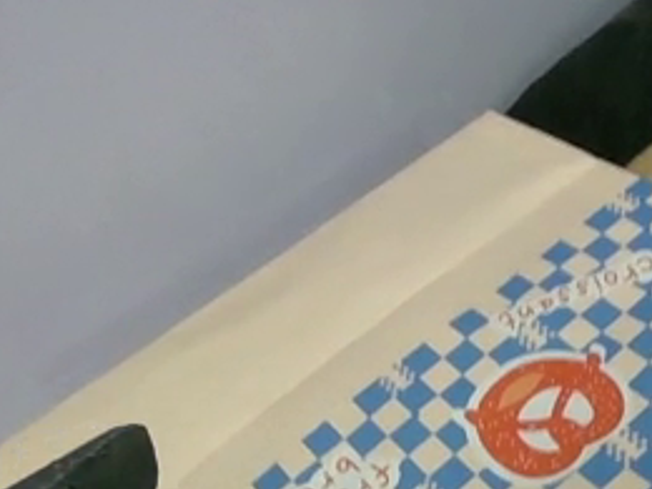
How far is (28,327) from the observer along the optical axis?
1.538 feet

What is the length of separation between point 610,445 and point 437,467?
6.0cm

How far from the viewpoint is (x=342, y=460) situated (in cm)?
34.8

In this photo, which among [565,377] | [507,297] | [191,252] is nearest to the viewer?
[565,377]

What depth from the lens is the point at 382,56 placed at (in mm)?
483

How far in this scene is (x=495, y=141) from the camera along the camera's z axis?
44.8cm

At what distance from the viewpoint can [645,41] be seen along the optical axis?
0.471 m

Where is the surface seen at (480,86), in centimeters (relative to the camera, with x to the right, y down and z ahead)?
(8.3, -8.4, 52.9)

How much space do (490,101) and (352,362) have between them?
8.52 inches

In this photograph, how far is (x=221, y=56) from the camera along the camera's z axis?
43.5 cm

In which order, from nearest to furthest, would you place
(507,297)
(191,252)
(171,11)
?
(507,297) → (171,11) → (191,252)

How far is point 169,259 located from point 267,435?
146mm

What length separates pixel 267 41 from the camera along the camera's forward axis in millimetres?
443

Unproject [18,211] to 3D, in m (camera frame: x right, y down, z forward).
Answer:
(-0.128, -0.013, 0.429)

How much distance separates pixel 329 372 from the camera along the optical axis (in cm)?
38.0

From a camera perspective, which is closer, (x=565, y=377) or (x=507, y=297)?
(x=565, y=377)

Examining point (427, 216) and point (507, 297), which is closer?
point (507, 297)

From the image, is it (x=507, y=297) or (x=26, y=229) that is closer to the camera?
(x=507, y=297)

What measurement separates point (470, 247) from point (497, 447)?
103mm

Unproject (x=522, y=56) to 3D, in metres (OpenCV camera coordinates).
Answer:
(0.107, -0.101, 0.532)

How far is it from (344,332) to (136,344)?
0.516 ft

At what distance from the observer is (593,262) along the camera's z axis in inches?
14.73

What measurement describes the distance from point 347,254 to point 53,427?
140 mm
